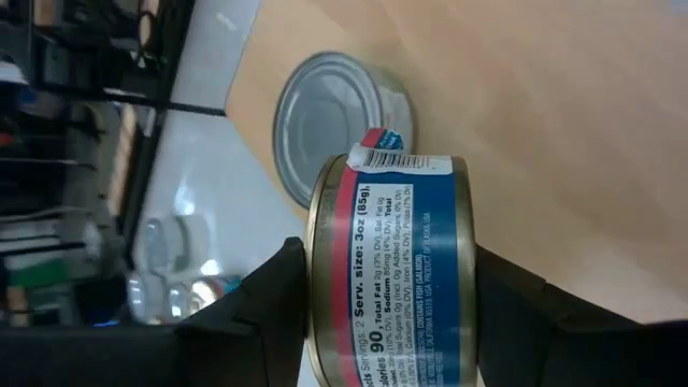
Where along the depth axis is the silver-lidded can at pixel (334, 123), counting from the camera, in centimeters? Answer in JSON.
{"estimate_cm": 19.5}
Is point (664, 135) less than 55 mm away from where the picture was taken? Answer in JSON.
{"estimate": false}
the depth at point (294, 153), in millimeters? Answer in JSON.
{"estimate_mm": 213}
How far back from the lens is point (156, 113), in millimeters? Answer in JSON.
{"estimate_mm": 557}
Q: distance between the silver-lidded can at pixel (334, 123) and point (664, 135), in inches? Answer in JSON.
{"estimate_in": 5.6}
